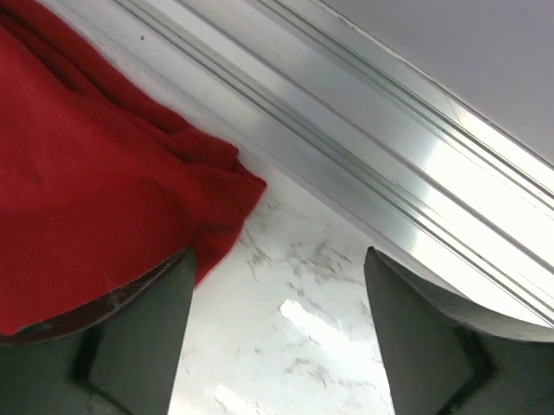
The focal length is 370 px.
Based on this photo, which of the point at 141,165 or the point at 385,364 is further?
the point at 141,165

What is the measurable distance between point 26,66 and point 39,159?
4.1 centimetres

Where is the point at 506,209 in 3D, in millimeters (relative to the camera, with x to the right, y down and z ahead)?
(91, 1, 143)

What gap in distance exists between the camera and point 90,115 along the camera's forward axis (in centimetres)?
16.1

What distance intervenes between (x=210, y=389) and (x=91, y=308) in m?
0.125

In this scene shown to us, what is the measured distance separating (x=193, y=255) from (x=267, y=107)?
0.072 meters

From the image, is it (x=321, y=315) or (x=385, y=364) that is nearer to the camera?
(x=385, y=364)

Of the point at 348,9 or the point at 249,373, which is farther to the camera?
the point at 249,373

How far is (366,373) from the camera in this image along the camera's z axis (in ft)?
0.553

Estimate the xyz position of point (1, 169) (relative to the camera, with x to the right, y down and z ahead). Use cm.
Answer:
(-12.8, -1.8, 17.0)

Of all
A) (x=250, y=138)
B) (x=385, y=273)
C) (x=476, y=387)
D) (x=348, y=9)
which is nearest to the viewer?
(x=476, y=387)

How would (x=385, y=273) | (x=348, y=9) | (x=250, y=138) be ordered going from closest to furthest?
(x=385, y=273), (x=348, y=9), (x=250, y=138)

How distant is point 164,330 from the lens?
0.368 ft

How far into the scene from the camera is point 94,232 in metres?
0.172

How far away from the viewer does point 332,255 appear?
16.2cm

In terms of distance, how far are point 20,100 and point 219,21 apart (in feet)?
0.319

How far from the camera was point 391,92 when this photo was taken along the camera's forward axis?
14.8 centimetres

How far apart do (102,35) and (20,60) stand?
3.7 cm

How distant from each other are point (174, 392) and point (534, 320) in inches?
7.02

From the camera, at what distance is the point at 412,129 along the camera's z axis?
5.84 inches

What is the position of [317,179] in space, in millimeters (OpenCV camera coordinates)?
(18, -12, 160)

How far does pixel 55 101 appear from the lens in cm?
16.1

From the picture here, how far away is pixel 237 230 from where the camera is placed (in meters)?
0.169
